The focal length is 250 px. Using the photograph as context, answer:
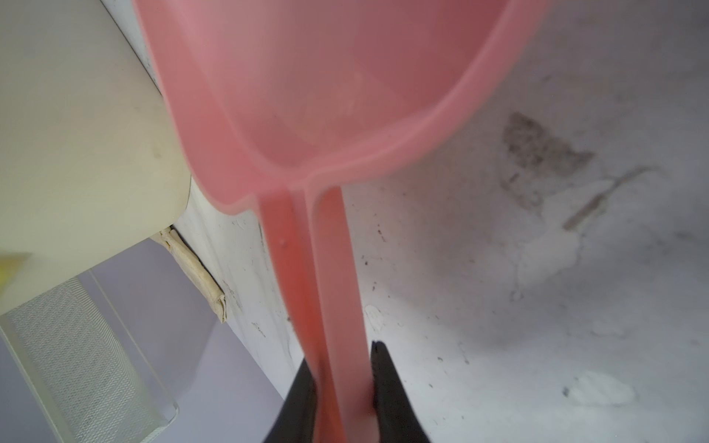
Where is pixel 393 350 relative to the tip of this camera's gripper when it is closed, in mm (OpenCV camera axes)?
(26, 16, 42)

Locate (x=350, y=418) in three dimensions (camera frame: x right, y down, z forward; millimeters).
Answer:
(1, 51, 68)

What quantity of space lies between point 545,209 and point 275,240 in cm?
7.2

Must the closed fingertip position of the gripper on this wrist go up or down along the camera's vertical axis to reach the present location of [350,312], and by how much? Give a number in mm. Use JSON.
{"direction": "up", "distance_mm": 27}

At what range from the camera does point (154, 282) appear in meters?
0.480

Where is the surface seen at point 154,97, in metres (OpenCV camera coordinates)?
(-0.140, -0.082, 0.180)

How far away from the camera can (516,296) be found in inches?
3.03

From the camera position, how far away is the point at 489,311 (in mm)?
85

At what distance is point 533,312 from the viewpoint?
0.076 metres

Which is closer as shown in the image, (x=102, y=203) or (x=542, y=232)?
(x=542, y=232)

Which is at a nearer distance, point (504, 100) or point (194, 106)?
point (504, 100)

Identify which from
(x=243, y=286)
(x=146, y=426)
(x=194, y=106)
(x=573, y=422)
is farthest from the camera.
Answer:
(x=146, y=426)

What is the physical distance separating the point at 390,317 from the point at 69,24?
0.876 feet

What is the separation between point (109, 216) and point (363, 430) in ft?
0.755

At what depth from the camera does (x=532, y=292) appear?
0.240ft

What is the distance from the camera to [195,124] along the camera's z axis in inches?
4.39

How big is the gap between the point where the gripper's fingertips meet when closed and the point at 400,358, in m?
0.053

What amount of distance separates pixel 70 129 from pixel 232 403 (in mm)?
474

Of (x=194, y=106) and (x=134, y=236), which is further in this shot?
(x=134, y=236)

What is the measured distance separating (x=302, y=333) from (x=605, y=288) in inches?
3.12

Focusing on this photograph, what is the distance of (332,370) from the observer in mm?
67

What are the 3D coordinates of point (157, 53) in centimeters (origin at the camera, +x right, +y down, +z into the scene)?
(-8.0, -6.6, 10.5)

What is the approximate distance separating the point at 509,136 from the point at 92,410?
45.8cm

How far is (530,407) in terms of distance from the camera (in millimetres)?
92

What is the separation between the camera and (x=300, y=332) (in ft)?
0.241

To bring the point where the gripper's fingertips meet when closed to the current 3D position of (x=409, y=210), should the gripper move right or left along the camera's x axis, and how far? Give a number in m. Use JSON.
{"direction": "right", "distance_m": 0.023}

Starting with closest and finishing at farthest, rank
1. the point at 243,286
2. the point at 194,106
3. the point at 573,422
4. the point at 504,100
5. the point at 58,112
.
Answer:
1. the point at 504,100
2. the point at 573,422
3. the point at 194,106
4. the point at 58,112
5. the point at 243,286
